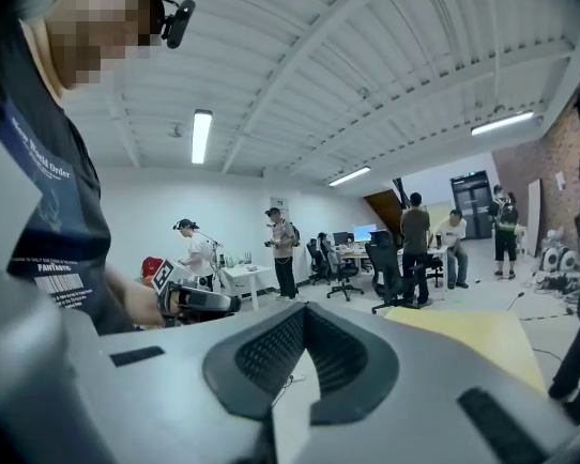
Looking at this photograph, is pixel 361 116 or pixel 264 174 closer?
pixel 361 116

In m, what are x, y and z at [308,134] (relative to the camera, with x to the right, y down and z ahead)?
(0.303, -1.694, 2.529)

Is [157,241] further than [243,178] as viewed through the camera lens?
No

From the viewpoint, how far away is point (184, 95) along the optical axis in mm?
1409

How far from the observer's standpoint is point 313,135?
2.566 meters

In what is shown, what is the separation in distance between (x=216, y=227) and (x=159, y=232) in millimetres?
1081

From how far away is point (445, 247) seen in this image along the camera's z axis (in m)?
1.834

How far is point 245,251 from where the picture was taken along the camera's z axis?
11.041ft

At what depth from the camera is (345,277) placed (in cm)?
267.3

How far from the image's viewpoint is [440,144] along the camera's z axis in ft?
7.341

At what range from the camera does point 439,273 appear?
2.311m

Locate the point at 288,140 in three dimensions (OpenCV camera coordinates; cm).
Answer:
(-4.8, -166.0, 271.0)

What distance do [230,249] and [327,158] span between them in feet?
9.616

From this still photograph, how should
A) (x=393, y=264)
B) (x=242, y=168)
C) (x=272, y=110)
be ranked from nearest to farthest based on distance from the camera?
(x=393, y=264) → (x=272, y=110) → (x=242, y=168)

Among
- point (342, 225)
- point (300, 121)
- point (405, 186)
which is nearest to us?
point (300, 121)

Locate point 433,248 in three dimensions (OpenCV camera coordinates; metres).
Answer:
(2.142, 0.262, 1.900)

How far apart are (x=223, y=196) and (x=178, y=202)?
902 millimetres

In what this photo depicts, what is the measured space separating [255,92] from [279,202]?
247.9cm

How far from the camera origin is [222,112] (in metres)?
1.836

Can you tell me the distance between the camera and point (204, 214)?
9.994ft

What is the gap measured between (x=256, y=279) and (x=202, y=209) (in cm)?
183.3

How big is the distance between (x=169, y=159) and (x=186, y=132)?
1.029 metres

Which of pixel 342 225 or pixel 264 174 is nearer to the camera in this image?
pixel 264 174
